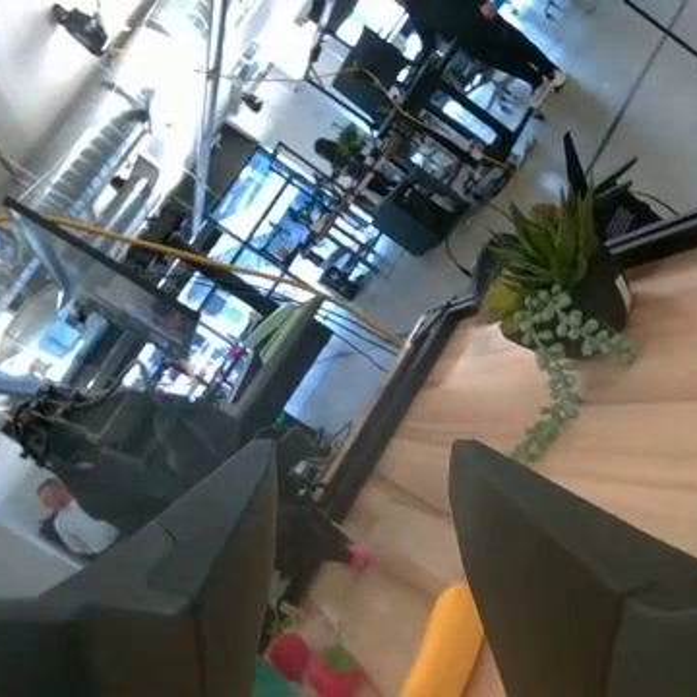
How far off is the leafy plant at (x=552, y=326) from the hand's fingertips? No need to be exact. 38 centimetres
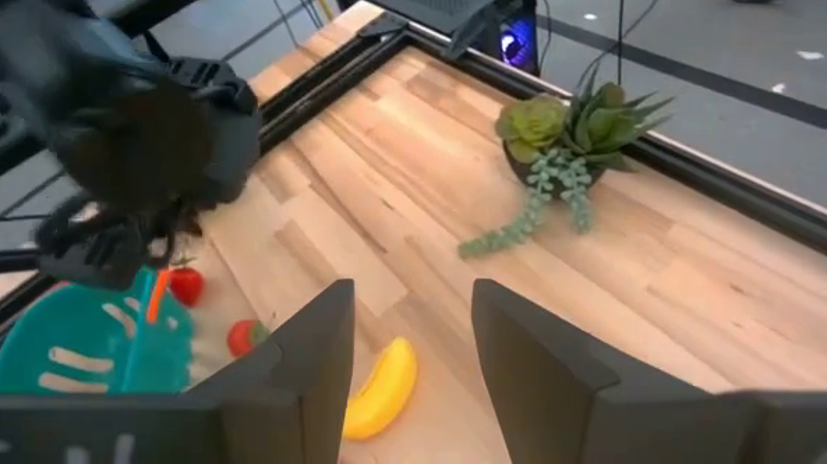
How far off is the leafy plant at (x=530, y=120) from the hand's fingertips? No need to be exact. 34 centimetres
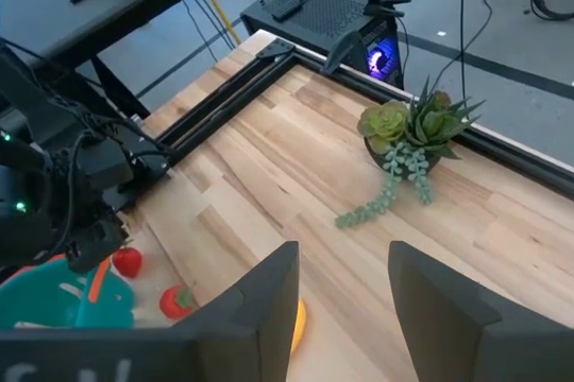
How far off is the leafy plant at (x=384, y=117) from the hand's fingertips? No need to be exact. 33 centimetres
